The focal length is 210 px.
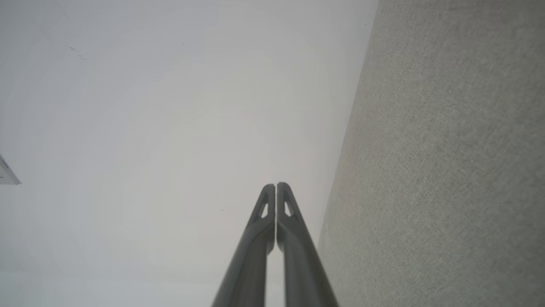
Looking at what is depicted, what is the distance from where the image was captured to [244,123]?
534 mm

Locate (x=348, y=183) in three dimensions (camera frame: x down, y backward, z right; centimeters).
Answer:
(5.2, -36.6, 13.2)

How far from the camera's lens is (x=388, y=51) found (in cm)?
25.9

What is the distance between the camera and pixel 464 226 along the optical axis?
143 millimetres

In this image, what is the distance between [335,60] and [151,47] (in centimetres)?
41.2

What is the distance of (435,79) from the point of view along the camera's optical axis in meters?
0.174

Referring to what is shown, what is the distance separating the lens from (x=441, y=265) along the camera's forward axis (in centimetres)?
16.1

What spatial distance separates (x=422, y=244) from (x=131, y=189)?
68.1cm

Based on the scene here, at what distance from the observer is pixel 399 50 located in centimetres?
23.3

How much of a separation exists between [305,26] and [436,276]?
47.8 cm

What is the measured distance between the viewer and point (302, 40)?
0.464 metres

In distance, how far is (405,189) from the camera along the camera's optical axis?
8.13 inches

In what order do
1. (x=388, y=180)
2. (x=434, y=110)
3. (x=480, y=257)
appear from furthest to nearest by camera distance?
(x=388, y=180)
(x=434, y=110)
(x=480, y=257)

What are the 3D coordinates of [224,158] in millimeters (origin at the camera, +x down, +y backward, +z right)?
(13, -572, -133)

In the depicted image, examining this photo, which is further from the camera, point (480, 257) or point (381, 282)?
point (381, 282)

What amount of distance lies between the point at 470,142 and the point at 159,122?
567 mm

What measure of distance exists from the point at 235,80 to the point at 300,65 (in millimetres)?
156

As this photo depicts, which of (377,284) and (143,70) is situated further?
(143,70)

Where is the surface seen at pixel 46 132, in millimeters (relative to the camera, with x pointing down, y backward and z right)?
(-56, -505, -576)

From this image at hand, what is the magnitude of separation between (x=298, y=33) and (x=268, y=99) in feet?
0.520

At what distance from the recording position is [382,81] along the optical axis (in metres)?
0.265

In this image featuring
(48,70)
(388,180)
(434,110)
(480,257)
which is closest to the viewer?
(480,257)

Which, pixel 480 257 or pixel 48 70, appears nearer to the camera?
pixel 480 257
